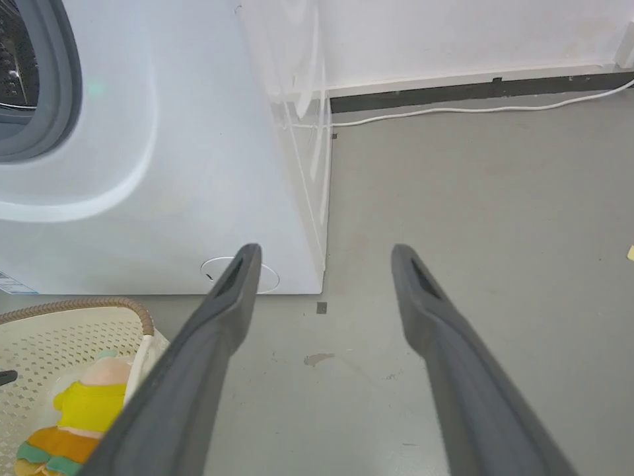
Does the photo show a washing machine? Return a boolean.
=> true
